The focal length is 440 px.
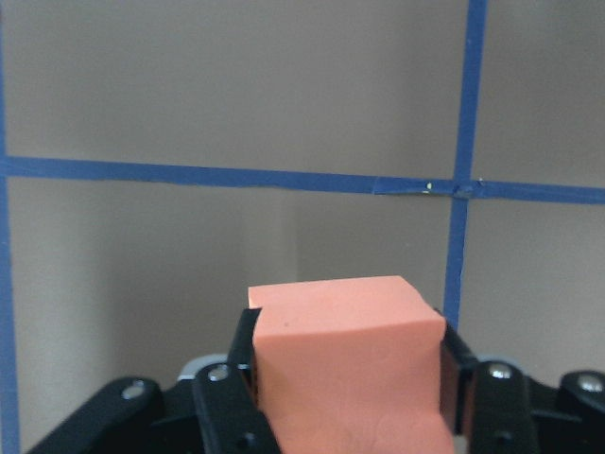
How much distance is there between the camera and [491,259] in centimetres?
25.4

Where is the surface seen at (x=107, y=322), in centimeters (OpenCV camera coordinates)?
(-10.8, 5.2, 23.6)

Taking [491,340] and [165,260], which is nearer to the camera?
[165,260]

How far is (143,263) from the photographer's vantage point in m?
0.23

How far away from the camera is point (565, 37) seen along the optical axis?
0.808ft

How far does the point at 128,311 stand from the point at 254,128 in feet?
0.39

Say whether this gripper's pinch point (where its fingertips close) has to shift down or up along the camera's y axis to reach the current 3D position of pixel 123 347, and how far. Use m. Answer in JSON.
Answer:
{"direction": "down", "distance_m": 0.027}

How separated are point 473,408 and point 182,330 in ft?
0.59

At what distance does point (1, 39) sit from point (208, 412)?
0.22 m

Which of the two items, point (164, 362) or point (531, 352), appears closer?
point (164, 362)

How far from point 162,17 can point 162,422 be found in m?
0.20

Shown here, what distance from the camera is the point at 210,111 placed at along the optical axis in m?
0.23

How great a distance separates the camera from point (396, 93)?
0.24m

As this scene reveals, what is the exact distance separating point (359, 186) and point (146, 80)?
0.12 m

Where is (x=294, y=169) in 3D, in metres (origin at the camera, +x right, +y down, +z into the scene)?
(-0.009, -0.030, 0.238)

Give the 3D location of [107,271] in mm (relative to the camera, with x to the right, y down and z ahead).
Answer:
(-107, 25, 233)

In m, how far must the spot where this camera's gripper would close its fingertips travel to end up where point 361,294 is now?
0.01

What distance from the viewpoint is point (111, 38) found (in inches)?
8.73

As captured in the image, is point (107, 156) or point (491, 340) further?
point (491, 340)

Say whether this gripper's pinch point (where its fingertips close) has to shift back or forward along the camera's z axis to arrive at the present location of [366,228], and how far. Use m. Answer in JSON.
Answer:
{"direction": "forward", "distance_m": 0.086}

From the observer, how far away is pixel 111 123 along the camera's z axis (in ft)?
0.74

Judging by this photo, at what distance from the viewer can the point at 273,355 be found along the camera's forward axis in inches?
5.08

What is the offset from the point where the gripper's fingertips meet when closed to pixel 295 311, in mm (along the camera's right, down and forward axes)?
(-16, -10, -13)

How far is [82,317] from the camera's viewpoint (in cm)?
23.4

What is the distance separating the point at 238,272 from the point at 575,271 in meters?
0.20
